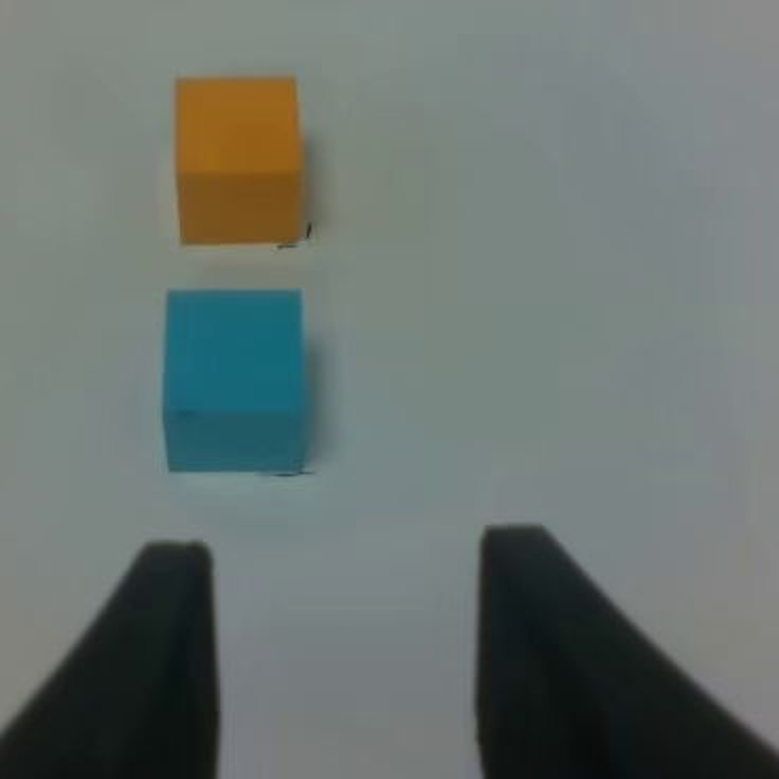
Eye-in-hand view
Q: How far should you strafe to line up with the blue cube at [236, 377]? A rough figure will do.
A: From here, 0.01 m to the left.
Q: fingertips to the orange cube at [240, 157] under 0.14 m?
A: no
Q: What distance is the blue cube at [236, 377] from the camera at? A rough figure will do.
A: Maybe 0.37 m.
